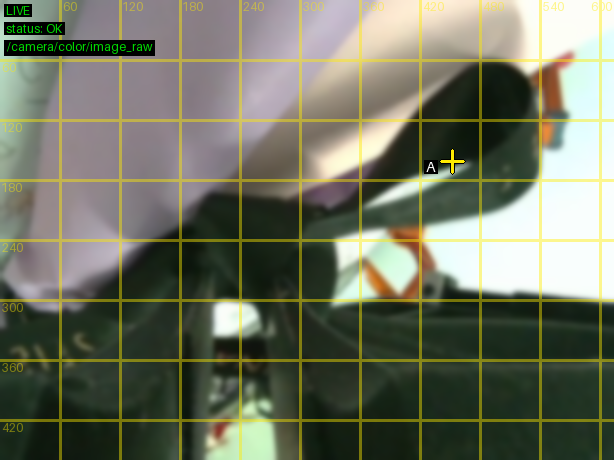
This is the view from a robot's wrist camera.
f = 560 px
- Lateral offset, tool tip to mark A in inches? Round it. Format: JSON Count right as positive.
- {"right_in": 2}
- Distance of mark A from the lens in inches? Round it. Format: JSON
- {"result_in": 6}
